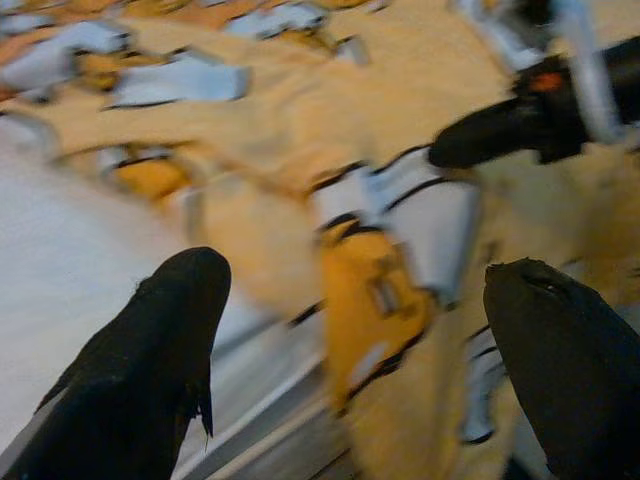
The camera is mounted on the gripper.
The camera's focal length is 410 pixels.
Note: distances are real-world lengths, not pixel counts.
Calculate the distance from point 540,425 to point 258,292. approx. 23.7 cm
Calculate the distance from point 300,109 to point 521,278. approx. 33.2 cm
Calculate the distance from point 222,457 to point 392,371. approx. 15.4 cm
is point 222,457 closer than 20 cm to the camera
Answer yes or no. no
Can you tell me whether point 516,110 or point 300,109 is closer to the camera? point 516,110
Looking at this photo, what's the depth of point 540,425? approx. 7.5 cm
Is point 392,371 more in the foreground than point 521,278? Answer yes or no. no
